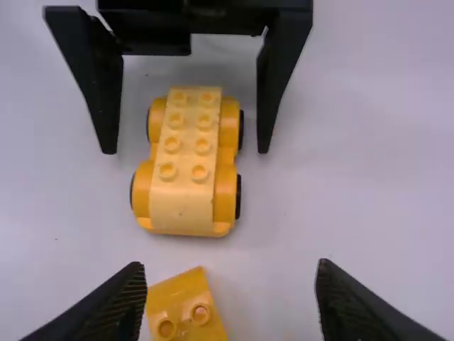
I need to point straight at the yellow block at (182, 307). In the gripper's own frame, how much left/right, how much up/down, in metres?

left: 0.022 metres and down: 0.039 metres

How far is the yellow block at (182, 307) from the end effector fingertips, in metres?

0.048 metres

